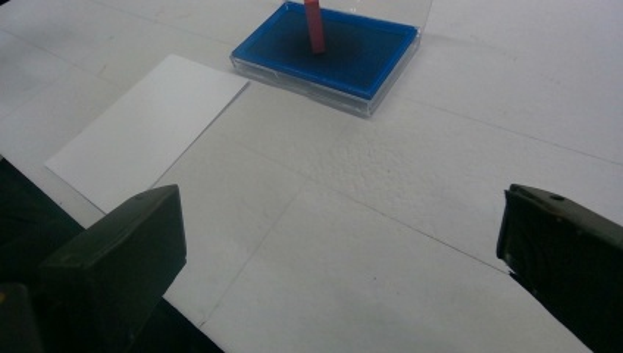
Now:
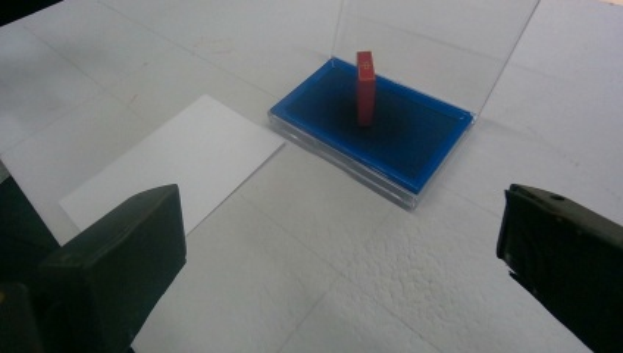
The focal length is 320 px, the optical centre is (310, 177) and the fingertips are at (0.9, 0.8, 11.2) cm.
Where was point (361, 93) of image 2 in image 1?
[311, 25]
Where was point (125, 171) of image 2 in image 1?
[102, 129]
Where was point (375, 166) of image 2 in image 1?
[332, 84]
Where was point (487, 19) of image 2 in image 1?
out of view
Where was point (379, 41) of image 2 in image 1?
out of view
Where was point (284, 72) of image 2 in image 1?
[243, 24]
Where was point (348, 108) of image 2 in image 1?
[304, 41]
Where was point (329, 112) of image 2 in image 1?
[287, 47]
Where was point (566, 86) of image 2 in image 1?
out of view
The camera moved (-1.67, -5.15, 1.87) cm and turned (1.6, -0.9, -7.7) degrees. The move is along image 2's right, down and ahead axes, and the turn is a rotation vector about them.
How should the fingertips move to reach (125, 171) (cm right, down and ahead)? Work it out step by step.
In image 1: (102, 129)
Lens distortion: small
Without the rotation = (102, 129) rotated by (-1.6, 0.9, 7.7) degrees = (118, 112)
Disparity in y = 112 − 171 = -59 px
Pixels from centre = 112 − 177 = -65 px
Depth = (focal length × move down − pixels from centre × move ahead) ÷ disparity = (320 × (-5.15) − (-65) × 1.87) ÷ (-59) = (-1648 − (-121.55)) ÷ (-59) = -1526.45 ÷ (-59) = 25.9 cm
Right of the camera = (x − centre x) × depth ÷ focal length = (125 − 310) × 25.9 ÷ 320 = -15.0 cm
Down from the camera = (y − centre y) × depth ÷ focal length = (171 − 177) × 25.9 ÷ 320 = -0.5 cm
Offset = (right, down, depth) − fingertips = (-15.0, -0.5, 25.9) − (0.9, 0.8, 11.2) = (-15.9, -1.3, 14.7) cm
Would the fingertips close on that exact spot? no
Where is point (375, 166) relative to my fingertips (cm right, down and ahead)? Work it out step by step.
In image 1: (332, 84)
Lens distortion: small
Without the rotation = (332, 84) rotated by (-1.6, 0.9, 7.7) degrees = (348, 98)
Disparity in y = 98 − 166 = -68 px
Pixels from centre = 98 − 177 = -79 px
Depth = (focal length × move down − pixels from centre × move ahead) ÷ disparity = (320 × (-5.15) − (-79) × 1.87) ÷ (-68) = (-1648 − (-147.73)) ÷ (-68) = -1500.27 ÷ (-68) = 22.1 cm
Right of the camera = (x − centre x) × depth ÷ focal length = (375 − 310) × 22.1 ÷ 320 = 4.5 cm
Down from the camera = (y − centre y) × depth ÷ focal length = (166 − 177) × 22.1 ÷ 320 = -0.8 cm
Offset = (right, down, depth) − fingertips = (4.5, -0.8, 22.1) − (0.9, 0.8, 11.2) = (3.6, -1.6, 10.9) cm
Would the fingertips close on that exact spot? no
